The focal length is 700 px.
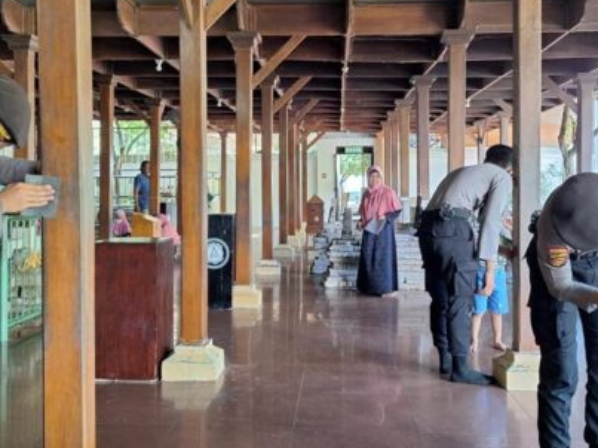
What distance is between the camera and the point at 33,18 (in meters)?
7.79

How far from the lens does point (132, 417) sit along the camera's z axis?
14.0ft

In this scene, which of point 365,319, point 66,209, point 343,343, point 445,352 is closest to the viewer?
point 66,209

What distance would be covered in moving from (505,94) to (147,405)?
40.7 ft

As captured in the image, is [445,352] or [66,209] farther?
[445,352]

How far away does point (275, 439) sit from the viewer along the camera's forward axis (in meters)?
3.89

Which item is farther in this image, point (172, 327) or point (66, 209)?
point (172, 327)

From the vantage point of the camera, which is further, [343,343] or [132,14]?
[132,14]

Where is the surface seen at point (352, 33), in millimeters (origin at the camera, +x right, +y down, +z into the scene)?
(603, -2158, 7847)

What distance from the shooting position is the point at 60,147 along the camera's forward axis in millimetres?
2644

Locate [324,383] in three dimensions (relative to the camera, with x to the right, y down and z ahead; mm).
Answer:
(175, 1119, 5018)

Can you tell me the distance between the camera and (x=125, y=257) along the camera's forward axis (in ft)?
16.2

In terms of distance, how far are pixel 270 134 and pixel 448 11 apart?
3.84m

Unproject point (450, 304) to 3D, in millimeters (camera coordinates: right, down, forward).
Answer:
(1084, 576, 5108)

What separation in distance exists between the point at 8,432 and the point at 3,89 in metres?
2.37

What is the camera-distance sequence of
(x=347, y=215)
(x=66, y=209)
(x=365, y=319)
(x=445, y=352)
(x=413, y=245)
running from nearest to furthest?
1. (x=66, y=209)
2. (x=445, y=352)
3. (x=365, y=319)
4. (x=413, y=245)
5. (x=347, y=215)

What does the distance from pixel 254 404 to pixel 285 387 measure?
16.4 inches

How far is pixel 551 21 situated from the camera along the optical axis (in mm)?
7776

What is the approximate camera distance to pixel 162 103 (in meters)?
15.3

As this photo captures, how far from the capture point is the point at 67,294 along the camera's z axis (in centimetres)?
269

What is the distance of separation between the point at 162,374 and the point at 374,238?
14.7 feet

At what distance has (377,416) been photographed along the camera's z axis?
432cm

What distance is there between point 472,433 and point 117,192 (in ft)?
80.7
